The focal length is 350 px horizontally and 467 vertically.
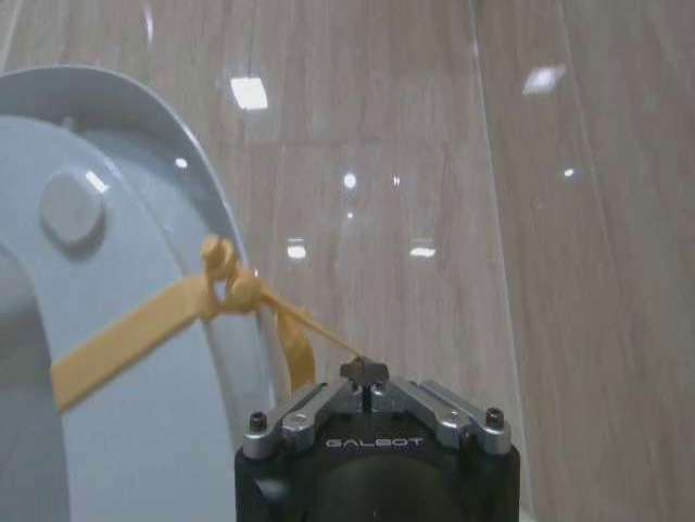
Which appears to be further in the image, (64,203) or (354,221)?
(354,221)

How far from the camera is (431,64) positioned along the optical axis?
0.79 meters

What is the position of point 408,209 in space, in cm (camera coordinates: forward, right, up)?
(71.1, 11.0, 9.3)

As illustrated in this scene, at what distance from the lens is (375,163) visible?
0.73 m

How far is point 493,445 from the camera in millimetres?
122

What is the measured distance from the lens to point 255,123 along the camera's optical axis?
756 mm

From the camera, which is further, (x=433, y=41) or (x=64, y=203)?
(x=433, y=41)

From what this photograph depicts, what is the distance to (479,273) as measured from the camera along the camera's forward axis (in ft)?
2.24

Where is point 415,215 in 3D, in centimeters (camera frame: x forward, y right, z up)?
(70.7, 12.3, 8.2)

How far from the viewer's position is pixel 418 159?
2.407 ft

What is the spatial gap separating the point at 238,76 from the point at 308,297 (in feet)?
1.38

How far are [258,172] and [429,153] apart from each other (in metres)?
0.36

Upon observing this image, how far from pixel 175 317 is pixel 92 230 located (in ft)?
0.19

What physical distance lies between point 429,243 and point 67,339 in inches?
23.49

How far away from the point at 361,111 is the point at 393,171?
0.13 meters

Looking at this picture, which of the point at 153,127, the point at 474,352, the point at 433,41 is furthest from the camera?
the point at 433,41

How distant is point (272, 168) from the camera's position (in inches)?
28.81

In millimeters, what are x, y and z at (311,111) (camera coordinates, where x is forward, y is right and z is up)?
(761, -93, 259)

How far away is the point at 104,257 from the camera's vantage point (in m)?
0.18

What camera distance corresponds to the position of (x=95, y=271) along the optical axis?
183 mm

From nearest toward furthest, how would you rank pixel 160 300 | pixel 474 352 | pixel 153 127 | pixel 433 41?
pixel 160 300
pixel 153 127
pixel 474 352
pixel 433 41

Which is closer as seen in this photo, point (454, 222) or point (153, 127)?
point (153, 127)

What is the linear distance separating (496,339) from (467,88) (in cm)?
41.5
